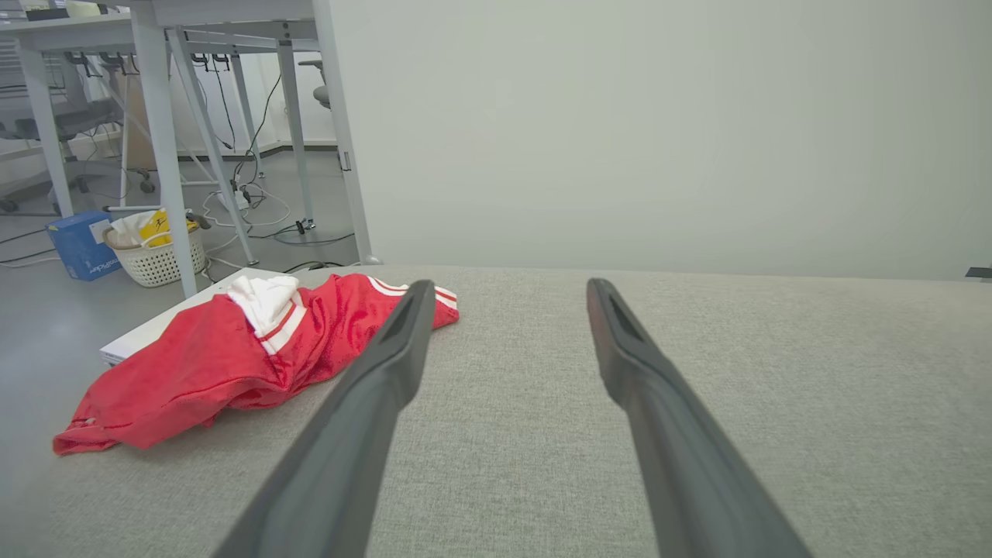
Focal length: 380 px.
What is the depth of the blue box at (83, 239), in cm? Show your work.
Real size ≈ 22.0 cm
Edge pixels: (76, 214), (95, 278)
Size in the image = √((95 − 76)² + (278 − 214)²) = 67 px
Depth = focal length × real size ÷ size in the image = 380 × 22.0 ÷ 67 = 124.8 cm
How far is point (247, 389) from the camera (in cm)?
24.6
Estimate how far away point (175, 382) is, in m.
0.238
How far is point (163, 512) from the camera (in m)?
0.216
